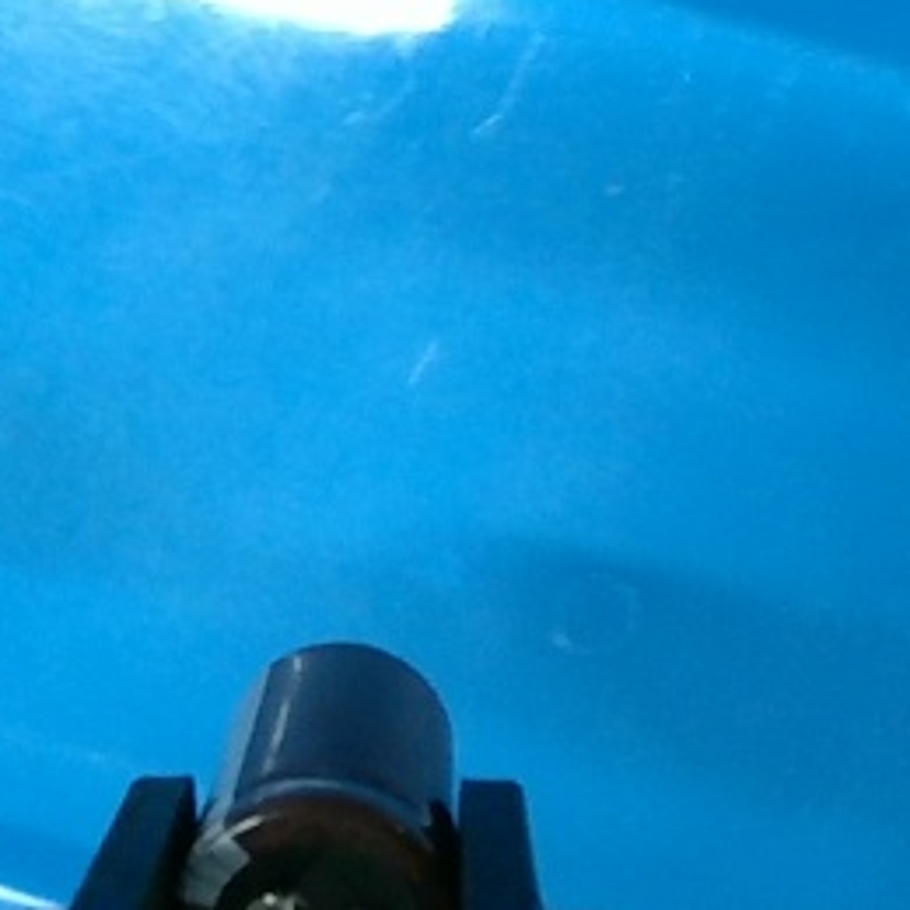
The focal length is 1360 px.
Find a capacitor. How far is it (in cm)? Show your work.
Position in the image: (320, 869)
Opposite edges: (194, 852), (453, 852)
Span in pixels = 453 - 194 = 259 px
True span ≈ 2.6 cm
Distance = focal length * true span / span in pixels = 1360 * 2.6 / 259 = 13.7 cm
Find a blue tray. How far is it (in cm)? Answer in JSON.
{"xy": [190, 183], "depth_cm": 24.1}
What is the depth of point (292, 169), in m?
0.24
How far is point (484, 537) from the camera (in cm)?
25.2
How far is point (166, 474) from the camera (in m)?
0.25
